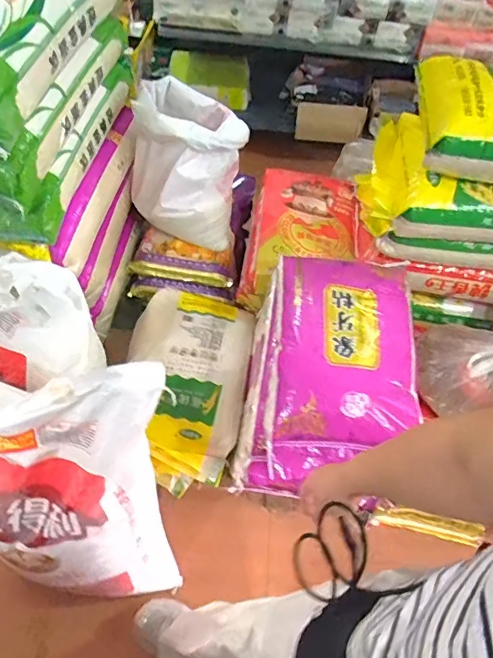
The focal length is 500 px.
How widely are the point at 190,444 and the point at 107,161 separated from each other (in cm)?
72.1

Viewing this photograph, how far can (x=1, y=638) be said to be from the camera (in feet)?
3.614

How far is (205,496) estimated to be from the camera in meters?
1.211

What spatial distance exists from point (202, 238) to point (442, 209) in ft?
2.107

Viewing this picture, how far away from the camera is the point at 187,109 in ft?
3.854

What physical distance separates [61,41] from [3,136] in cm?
25.6

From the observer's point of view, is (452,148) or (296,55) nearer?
(452,148)

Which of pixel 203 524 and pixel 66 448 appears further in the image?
pixel 203 524

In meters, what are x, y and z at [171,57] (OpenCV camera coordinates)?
(-0.307, -1.120, 2.050)

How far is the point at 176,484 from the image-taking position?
3.673 ft

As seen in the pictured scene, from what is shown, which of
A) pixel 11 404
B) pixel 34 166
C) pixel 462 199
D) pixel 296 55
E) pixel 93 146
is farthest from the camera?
pixel 296 55

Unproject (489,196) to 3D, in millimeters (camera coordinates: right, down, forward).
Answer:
(497, -271, 1016)

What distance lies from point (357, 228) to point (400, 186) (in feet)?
0.685

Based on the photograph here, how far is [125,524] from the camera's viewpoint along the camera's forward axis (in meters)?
0.922

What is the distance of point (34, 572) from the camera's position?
0.944 metres

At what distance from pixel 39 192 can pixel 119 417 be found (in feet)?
1.612

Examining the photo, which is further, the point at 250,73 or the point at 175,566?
the point at 250,73

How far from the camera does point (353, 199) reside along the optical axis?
1.395 meters

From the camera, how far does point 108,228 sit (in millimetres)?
1258

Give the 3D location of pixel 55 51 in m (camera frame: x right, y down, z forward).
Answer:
(-0.350, -0.509, 0.914)

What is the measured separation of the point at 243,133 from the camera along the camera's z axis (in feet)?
3.933

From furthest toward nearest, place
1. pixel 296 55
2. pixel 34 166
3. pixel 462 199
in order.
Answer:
pixel 296 55 > pixel 462 199 > pixel 34 166

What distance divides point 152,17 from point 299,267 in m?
1.351
